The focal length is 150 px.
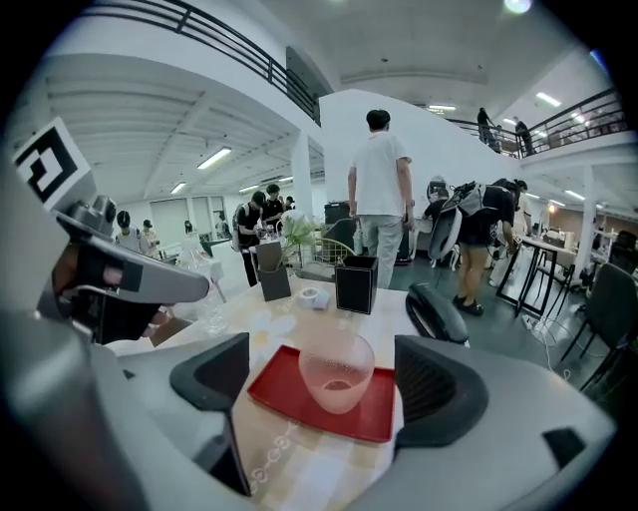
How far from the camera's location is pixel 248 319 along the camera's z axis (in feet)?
1.147

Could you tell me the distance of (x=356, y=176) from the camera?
1085mm

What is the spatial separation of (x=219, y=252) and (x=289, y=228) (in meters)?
3.903

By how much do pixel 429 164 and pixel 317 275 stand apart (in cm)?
301.8

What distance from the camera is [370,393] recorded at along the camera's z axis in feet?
0.533

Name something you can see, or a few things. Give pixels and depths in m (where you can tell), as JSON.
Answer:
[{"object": "red tray", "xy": [289, 391], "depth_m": 0.176}, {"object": "clear dimpled cup", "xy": [337, 371]}]

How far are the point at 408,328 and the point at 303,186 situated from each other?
2433mm

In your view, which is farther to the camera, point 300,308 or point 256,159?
point 256,159

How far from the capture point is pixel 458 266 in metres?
1.895

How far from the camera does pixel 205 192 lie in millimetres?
3844

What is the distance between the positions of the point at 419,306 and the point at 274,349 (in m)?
0.321

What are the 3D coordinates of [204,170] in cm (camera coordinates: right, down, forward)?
(-291.7, -229.3, 296.5)

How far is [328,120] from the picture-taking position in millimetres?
2436

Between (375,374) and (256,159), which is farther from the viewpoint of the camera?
(256,159)

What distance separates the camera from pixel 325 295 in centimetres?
35.4

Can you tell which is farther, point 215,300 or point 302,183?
point 302,183

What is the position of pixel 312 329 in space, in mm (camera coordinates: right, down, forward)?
(-14, 151, 307)

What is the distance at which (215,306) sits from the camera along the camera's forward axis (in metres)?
0.298
